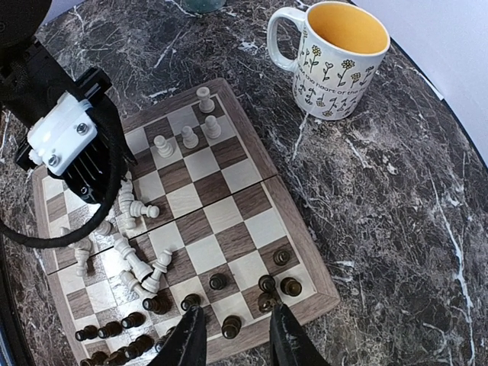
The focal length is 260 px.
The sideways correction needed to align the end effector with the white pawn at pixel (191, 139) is 48 millimetres to the left.
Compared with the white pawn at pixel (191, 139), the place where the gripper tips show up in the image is lower.
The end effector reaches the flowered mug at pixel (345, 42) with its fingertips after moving 122 millimetres to the right, 124 millimetres up and 234 millimetres forward.
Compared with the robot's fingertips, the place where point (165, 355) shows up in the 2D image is lower.
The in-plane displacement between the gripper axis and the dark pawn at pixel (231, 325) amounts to 5 millimetres to the left and 97 millimetres down.
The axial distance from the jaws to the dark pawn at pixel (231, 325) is 59 millimetres.
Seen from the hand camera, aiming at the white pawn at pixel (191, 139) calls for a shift up.
